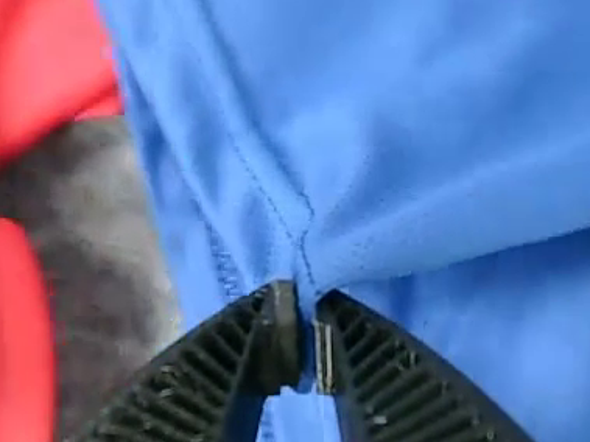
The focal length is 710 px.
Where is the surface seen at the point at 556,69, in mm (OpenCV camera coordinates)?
(52, -30, 139)

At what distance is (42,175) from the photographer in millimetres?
166

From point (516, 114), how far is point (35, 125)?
0.10 m

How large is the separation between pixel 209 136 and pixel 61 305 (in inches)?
2.26

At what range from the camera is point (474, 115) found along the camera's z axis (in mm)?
139

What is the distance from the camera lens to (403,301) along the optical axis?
5.81 inches

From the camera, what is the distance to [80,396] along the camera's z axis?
0.17 m

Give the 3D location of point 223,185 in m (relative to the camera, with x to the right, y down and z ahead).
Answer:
(-0.015, -0.007, 0.145)

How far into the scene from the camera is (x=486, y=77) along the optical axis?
0.458 ft

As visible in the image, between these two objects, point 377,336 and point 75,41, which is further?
point 75,41

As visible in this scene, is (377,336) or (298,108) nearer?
(377,336)

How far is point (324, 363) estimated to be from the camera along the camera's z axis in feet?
0.39

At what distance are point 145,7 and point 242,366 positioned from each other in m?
0.08

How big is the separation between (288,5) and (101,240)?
0.226ft

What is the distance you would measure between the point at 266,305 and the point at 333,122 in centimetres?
4.2

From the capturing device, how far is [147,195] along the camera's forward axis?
162 millimetres

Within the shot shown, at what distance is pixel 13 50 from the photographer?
0.14 meters

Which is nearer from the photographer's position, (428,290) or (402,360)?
(402,360)

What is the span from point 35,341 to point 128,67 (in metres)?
0.06

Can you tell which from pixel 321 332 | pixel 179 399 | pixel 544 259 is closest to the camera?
pixel 179 399

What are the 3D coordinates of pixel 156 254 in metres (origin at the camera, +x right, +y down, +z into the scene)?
(-0.032, 0.008, 0.166)

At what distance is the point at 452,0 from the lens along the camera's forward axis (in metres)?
0.14

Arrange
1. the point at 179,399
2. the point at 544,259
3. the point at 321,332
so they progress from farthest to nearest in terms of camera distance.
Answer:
the point at 544,259 → the point at 321,332 → the point at 179,399
